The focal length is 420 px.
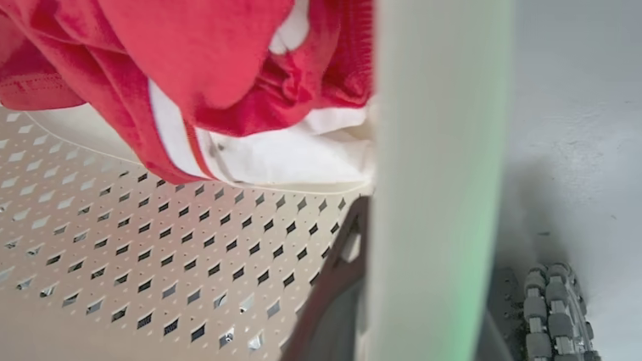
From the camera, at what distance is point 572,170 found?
372mm

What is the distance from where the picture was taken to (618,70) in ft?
1.030

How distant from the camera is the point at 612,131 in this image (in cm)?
33.9

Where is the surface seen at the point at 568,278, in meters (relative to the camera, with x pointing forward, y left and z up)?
(0.390, -0.247, -0.099)

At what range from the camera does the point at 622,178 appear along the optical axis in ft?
1.164

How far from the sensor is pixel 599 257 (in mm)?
403

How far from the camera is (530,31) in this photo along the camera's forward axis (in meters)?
0.330

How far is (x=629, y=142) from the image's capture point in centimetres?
33.7

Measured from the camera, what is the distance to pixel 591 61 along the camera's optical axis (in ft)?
1.050

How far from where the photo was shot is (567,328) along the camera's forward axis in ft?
1.039
